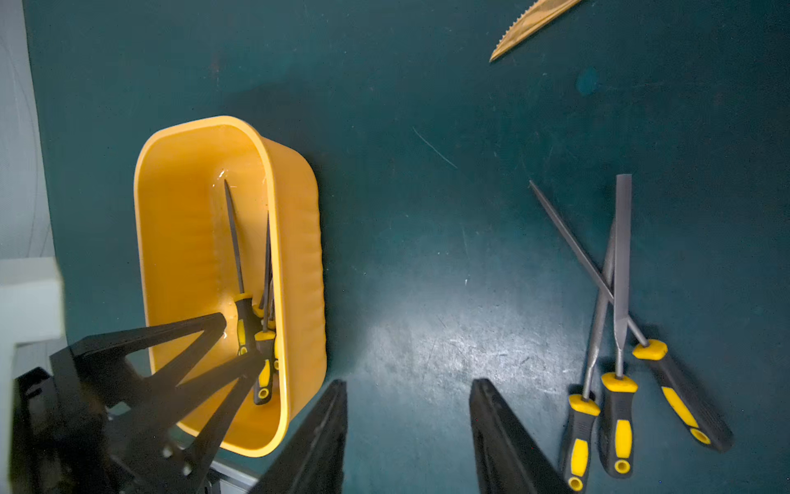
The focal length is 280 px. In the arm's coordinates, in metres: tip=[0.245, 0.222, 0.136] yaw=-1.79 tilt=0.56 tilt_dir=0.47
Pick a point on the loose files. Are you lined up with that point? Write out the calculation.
Loose files: pixel (622, 257)
Going straight down, the gripper lands at: (459, 308)
Error right in the picture ≈ 0.101 m
Error up in the picture ≈ 0.042 m
Picture right, in the arm's axes = (cos(yaw), sin(yaw)) = (cos(-1.79), sin(-1.79)) = (-0.217, -0.976)
Picture up, in the arm's axes = (-sin(yaw), cos(yaw)) = (0.976, -0.217)
Move = error right * picture right + error up * picture up = 0.101 * (-0.217, -0.976) + 0.042 * (0.976, -0.217) = (0.019, -0.108) m
Target = tip + move = (0.245, 0.222) + (0.019, -0.108) = (0.264, 0.114) m
Length of the move = sqrt(0.019^2 + (-0.108)^2) = 0.110 m
Lined up (within 0.02 m)? 0.110 >= 0.02, so no
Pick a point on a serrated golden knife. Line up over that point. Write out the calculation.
Serrated golden knife: pixel (534, 26)
Going straight down, the gripper lands at: (459, 308)
Error right in the picture ≈ 0.048 m
Error up in the picture ≈ 0.187 m
Picture right, in the arm's axes = (cos(yaw), sin(yaw)) = (cos(-1.79), sin(-1.79)) = (-0.217, -0.976)
Picture up, in the arm's axes = (-sin(yaw), cos(yaw)) = (0.976, -0.217)
Move = error right * picture right + error up * picture up = 0.048 * (-0.217, -0.976) + 0.187 * (0.976, -0.217) = (0.172, -0.087) m
Target = tip + move = (0.245, 0.222) + (0.172, -0.087) = (0.417, 0.135) m
Length of the move = sqrt(0.172^2 + (-0.087)^2) = 0.193 m
Lined up before the move (within 0.02 m)? 0.193 >= 0.02, so no
